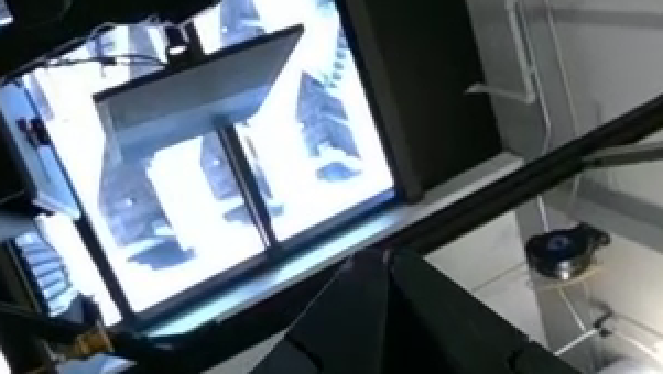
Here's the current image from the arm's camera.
<question>Relative to the surface at (377, 311), how far back does the surface at (190, 337) sit, in m? No need to be exact.</question>
<answer>0.7 m</answer>
<question>What's the depth to the surface at (148, 223), in m? No need to be exact.</question>
<answer>3.6 m</answer>
<question>How far would I have to move to get from the surface at (377, 311) to the surface at (428, 40) in a straight line, in m? No need to be exact.</question>
<answer>3.8 m</answer>
<question>Determine the distance from the surface at (148, 223) to the surface at (172, 135). I need it in m. No need to be exact.</question>
<answer>2.1 m</answer>
<question>depth from camera for the surface at (172, 135)
I need it in m. No need to be exact.</question>
<answer>1.5 m</answer>
